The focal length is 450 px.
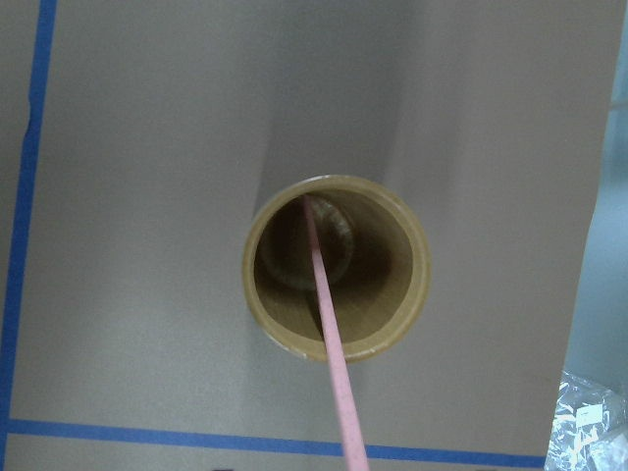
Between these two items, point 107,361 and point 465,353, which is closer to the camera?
point 107,361

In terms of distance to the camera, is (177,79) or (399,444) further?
(399,444)

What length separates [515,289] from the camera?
343 millimetres

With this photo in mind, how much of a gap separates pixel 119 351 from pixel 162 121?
0.158 m

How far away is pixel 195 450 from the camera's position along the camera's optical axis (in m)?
0.320

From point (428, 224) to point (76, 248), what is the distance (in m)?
0.242

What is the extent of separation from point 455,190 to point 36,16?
30.1 centimetres

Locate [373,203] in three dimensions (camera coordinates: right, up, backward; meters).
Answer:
(0.026, 0.014, -0.205)

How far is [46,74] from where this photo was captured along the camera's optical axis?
0.946 feet

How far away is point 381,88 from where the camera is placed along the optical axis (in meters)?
0.318

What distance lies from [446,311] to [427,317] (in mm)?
16

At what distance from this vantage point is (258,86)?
0.306 m

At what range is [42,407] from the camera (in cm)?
30.4

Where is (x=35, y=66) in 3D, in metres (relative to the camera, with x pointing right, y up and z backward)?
(-0.177, 0.107, -0.287)

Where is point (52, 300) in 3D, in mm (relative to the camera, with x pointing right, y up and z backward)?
(-173, -44, -299)

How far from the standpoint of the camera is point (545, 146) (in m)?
0.337

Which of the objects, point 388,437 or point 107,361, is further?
point 388,437

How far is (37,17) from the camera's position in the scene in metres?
0.285

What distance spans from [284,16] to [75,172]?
0.172 m

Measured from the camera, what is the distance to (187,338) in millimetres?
313

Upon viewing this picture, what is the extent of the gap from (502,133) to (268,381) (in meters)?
0.247
